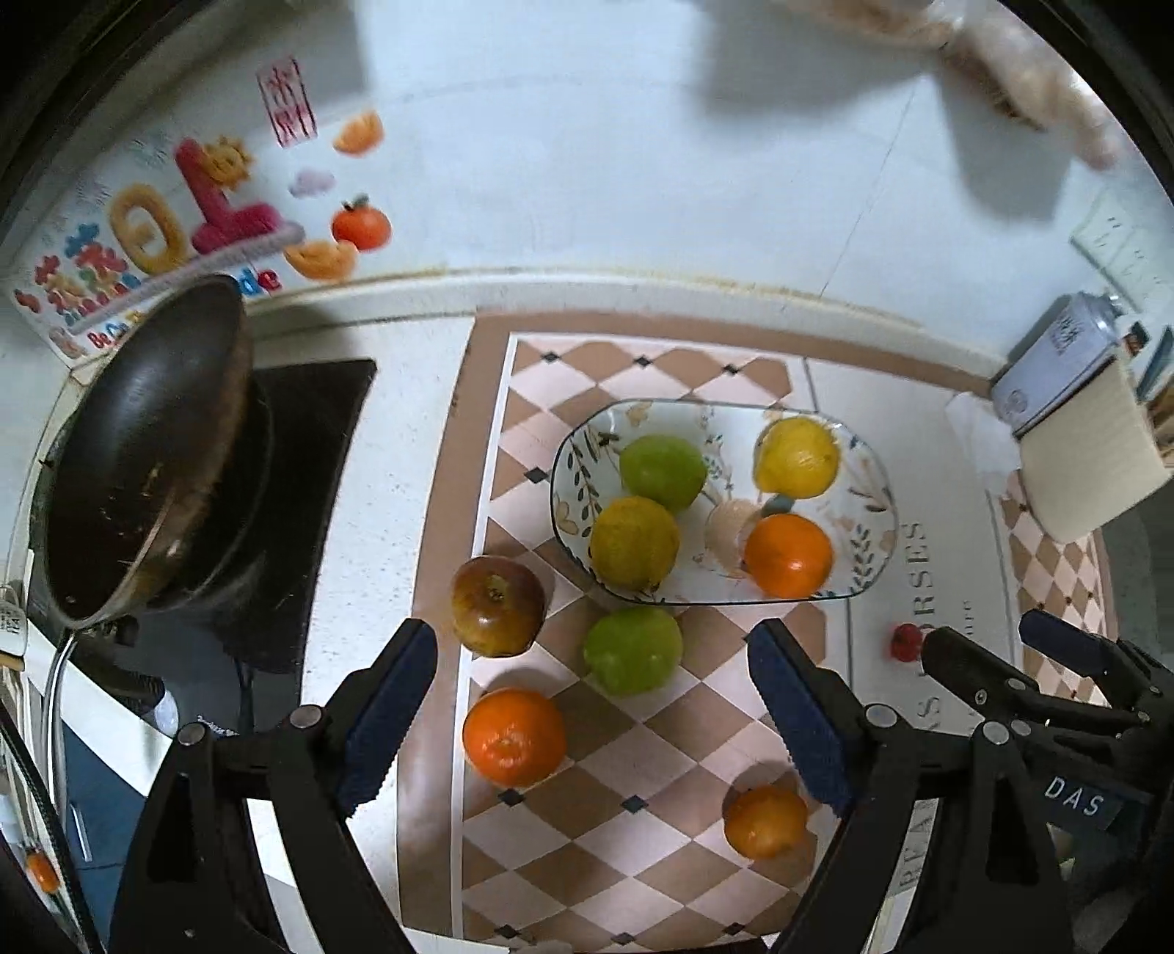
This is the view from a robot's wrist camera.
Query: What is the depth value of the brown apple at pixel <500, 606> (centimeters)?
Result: 25.2
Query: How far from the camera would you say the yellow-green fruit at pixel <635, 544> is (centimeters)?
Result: 26.0
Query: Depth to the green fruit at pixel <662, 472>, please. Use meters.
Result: 0.286
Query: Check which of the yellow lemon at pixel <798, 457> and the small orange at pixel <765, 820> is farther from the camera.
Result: yellow lemon
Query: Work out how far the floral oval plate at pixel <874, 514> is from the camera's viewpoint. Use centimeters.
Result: 31.6
